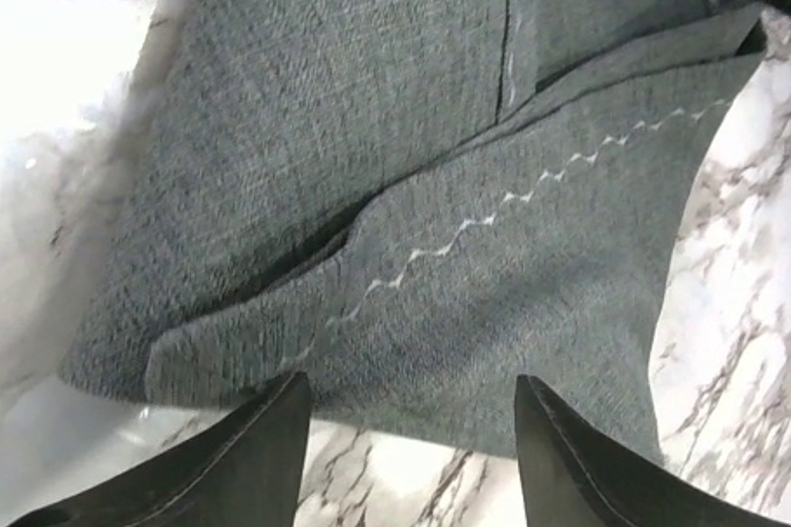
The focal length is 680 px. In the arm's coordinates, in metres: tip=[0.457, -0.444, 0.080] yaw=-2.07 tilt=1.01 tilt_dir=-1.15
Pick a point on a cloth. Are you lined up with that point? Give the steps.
Cloth: at (452, 89)
Where the gripper would land if lowered straight down: (333, 366)
Offset right in the image ≈ 0.035 m
Offset up in the image ≈ 0.069 m
Image right, in the arm's axes = (cos(yaw), sin(yaw)) = (cos(-2.07), sin(-2.07)) = (-0.479, -0.878)
Image up, in the arm's axes = (-sin(yaw), cos(yaw)) = (0.878, -0.479)
Move = offset right × image right + offset up × image up = 0.035 × (-0.479, -0.878) + 0.069 × (0.878, -0.479) = (0.044, -0.064) m
Goal = tip + move = (0.457, -0.444) + (0.044, -0.064) = (0.501, -0.508) m
Distance to move = √(0.044² + (-0.064)²) = 0.078 m
Lined up (within 0.02 m)? 0.078 ≥ 0.02, so no
